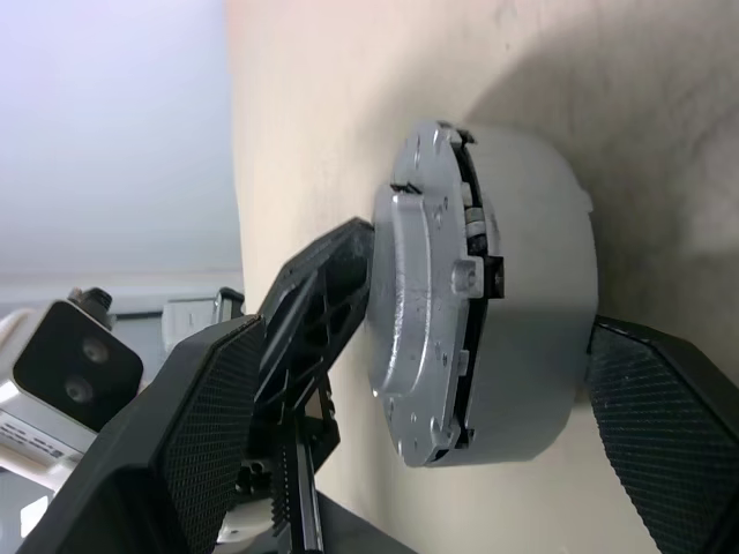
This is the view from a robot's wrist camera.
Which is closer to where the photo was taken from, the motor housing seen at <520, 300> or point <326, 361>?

the motor housing seen at <520, 300>

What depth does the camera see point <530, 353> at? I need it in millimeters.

85 millimeters

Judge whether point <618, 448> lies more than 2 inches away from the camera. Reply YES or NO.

YES

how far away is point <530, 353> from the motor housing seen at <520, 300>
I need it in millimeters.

11 millimeters

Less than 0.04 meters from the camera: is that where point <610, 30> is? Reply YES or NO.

NO

